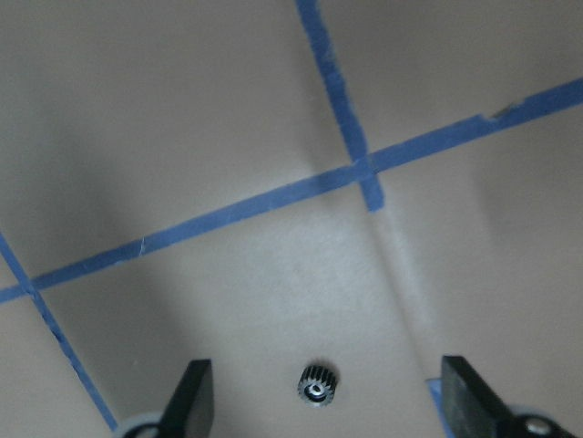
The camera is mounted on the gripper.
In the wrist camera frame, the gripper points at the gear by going down.
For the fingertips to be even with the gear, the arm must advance 8.5 cm.
